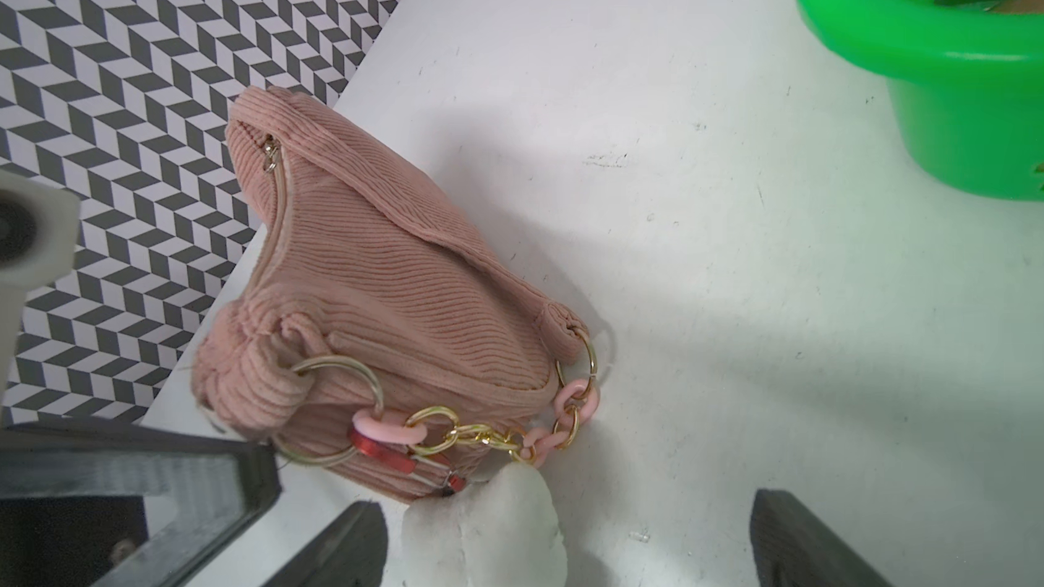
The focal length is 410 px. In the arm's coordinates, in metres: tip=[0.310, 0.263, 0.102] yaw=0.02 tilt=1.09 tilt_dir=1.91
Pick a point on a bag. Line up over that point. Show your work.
Bag: pixel (379, 324)
Spot straight below the gripper: (656, 525)
Offset right in the image ≈ -0.057 m
Offset up in the image ≈ 0.052 m
Image right, in the arm's axes = (cos(yaw), sin(yaw)) = (cos(0.02), sin(0.02)) = (1.000, 0.020)
Image up, in the arm's axes = (-sin(yaw), cos(yaw)) = (-0.020, 1.000)
Move = offset right × image right + offset up × image up = -0.057 × (1.000, 0.020) + 0.052 × (-0.020, 1.000) = (-0.058, 0.051) m
Target = tip + move = (0.310, 0.263) + (-0.058, 0.051) = (0.252, 0.314) m
Distance to move = √((-0.058)² + 0.051²) = 0.077 m
Lined up already (within 0.02 m)? 0.077 ≥ 0.02, so no
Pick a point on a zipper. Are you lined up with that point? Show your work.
Zipper: pixel (271, 148)
Spot straight below the gripper: (656, 525)
Offset right in the image ≈ -0.121 m
Offset up in the image ≈ 0.138 m
Image right, in the arm's axes = (cos(yaw), sin(yaw)) = (cos(0.02), sin(0.02)) = (1.000, 0.020)
Image up, in the arm's axes = (-sin(yaw), cos(yaw)) = (-0.020, 1.000)
Move = offset right × image right + offset up × image up = -0.121 × (1.000, 0.020) + 0.138 × (-0.020, 1.000) = (-0.124, 0.136) m
Target = tip + move = (0.310, 0.263) + (-0.124, 0.136) = (0.186, 0.399) m
Distance to move = √((-0.124)² + 0.136²) = 0.184 m
Lined up (within 0.02 m)? 0.184 ≥ 0.02, so no
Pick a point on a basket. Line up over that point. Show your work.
Basket: pixel (993, 79)
Spot straight below the gripper: (656, 525)
Offset right in the image ≈ 0.106 m
Offset up in the image ≈ 0.069 m
Image right, in the arm's axes = (cos(yaw), sin(yaw)) = (cos(0.02), sin(0.02)) = (1.000, 0.020)
Image up, in the arm's axes = (-sin(yaw), cos(yaw)) = (-0.020, 1.000)
Move = offset right × image right + offset up × image up = 0.106 × (1.000, 0.020) + 0.069 × (-0.020, 1.000) = (0.105, 0.071) m
Target = tip + move = (0.310, 0.263) + (0.105, 0.071) = (0.415, 0.334) m
Distance to move = √(0.105² + 0.071²) = 0.127 m
Lined up already (within 0.02 m)? 0.127 ≥ 0.02, so no
